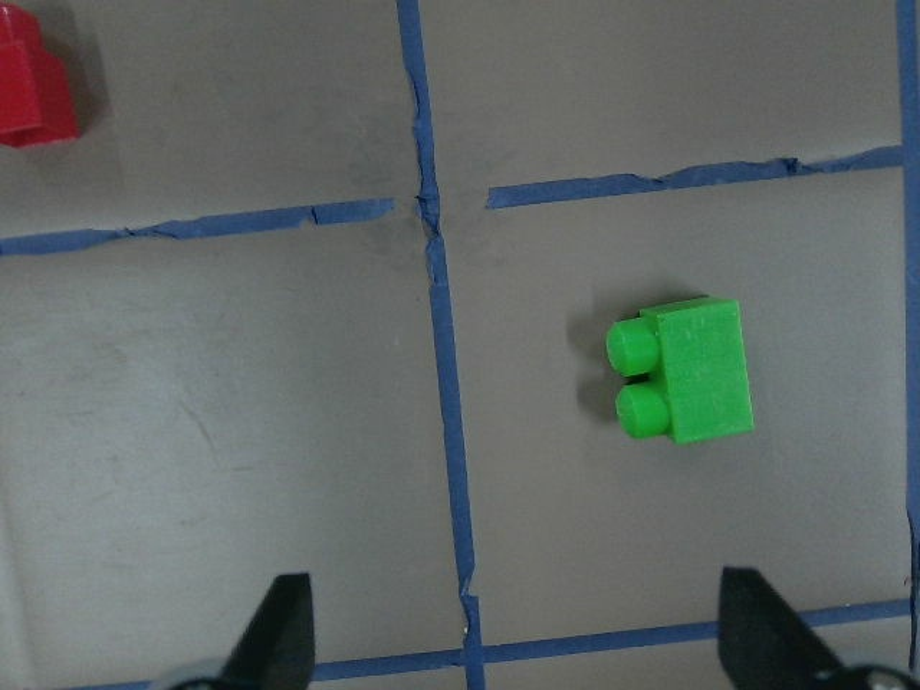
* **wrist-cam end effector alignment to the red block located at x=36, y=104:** Left by 0.198 m; up by 0.147 m.
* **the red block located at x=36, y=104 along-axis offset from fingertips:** 0.146 m.
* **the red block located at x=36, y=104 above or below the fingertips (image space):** Above.
